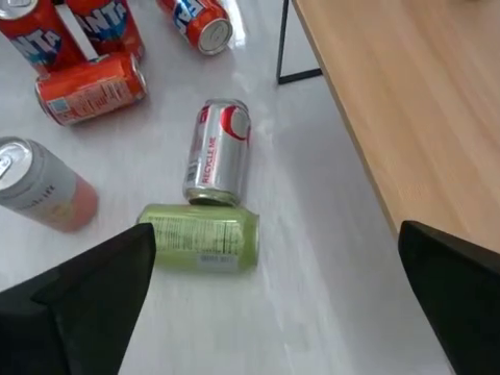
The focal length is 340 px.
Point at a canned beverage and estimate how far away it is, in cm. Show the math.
Position in the image: (25, 180)
Edges: (22, 214), (49, 152)
Span in pixels = sqrt((49 - 22)^2 + (214 - 152)^2) = 68 px
Actual span ≈ 6.3 cm
Depth = focal length * actual span / span in pixels = 340 * 6.3 / 68 = 31.5 cm
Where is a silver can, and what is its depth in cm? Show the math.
Position in the image: (220, 142)
Edges: (191, 147), (247, 157)
Span in pixels = sqrt((247 - 191)^2 + (157 - 147)^2) = 57 px
Actual span ≈ 6.2 cm
Depth = focal length * actual span / span in pixels = 340 * 6.2 / 57 = 37.0 cm
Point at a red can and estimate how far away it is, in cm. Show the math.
Position in the image: (83, 92)
Edges: (40, 105), (139, 73)
Span in pixels = sqrt((139 - 40)^2 + (105 - 73)^2) = 104 px
Actual span ≈ 12.1 cm
Depth = focal length * actual span / span in pixels = 340 * 12.1 / 104 = 39.6 cm
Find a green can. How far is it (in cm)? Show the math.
Position in the image: (206, 234)
Edges: (197, 269), (199, 206)
Span in pixels = sqrt((199 - 197)^2 + (269 - 206)^2) = 63 px
Actual span ≈ 6.1 cm
Depth = focal length * actual span / span in pixels = 340 * 6.1 / 63 = 32.9 cm
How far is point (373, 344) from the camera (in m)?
0.339
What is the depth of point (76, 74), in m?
0.396
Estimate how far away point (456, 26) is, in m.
0.299
